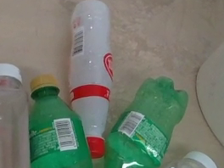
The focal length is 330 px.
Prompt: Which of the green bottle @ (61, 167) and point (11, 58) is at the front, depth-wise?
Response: The green bottle @ (61, 167).

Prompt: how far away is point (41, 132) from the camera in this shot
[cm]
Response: Somewhere near 31.7 centimetres.

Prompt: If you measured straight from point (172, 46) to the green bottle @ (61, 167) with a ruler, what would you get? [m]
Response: I get 0.321 metres.

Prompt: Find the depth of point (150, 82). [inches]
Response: About 16.5 inches.

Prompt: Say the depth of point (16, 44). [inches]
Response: Close to 16.6 inches.

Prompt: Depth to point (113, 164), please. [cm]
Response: It's 36.0 centimetres away.

